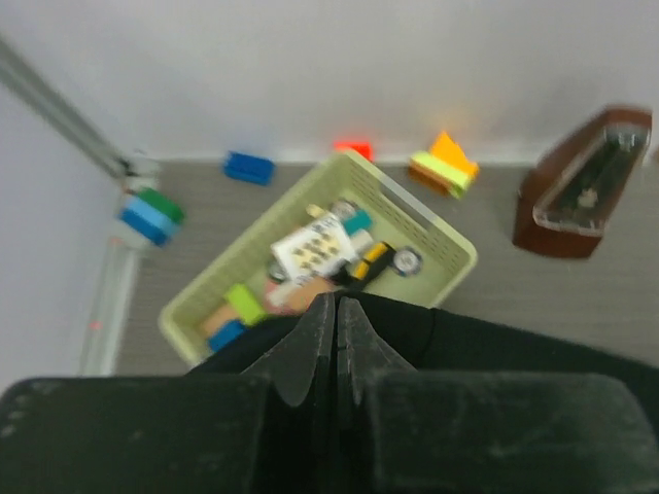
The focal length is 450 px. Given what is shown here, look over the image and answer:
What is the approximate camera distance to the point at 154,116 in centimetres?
58.2

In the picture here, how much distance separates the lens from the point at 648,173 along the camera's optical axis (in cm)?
55.0

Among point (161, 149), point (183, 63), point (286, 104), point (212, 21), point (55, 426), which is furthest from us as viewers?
point (161, 149)

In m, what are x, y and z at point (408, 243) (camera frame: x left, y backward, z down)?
(-0.099, -0.557, -0.005)

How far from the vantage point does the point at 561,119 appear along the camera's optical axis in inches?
20.81

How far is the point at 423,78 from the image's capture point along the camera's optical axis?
1.591 ft

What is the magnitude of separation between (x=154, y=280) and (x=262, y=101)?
271mm

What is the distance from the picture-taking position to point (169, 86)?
0.53 metres

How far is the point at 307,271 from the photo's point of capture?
54.5 cm

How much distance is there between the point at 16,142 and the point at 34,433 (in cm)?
60.6

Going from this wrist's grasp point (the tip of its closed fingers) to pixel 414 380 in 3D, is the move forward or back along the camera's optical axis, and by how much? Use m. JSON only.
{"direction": "back", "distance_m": 0.116}

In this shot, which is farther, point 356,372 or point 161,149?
point 161,149

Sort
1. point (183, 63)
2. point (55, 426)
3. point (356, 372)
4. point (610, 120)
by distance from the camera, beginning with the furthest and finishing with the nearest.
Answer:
point (183, 63) → point (610, 120) → point (356, 372) → point (55, 426)

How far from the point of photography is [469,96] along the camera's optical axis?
50.4 centimetres

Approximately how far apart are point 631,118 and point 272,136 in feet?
1.35

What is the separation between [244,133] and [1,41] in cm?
27.0

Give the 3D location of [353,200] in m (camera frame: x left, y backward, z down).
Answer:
(-0.032, -0.584, -0.061)

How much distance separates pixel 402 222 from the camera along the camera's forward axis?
541mm

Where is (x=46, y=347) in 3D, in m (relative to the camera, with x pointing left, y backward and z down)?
(0.355, -0.563, 0.126)

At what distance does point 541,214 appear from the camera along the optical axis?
481 mm

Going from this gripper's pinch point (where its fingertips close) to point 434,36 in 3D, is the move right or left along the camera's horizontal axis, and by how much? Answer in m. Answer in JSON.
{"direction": "right", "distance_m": 0.102}

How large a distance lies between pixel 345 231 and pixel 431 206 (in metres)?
0.12

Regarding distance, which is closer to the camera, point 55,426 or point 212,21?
point 55,426

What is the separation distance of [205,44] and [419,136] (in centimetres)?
28.1

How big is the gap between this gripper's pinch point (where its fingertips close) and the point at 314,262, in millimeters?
398

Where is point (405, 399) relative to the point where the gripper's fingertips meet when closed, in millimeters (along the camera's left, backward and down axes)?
(-4, 117, -8)

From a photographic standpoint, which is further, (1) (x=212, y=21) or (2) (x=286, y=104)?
(2) (x=286, y=104)
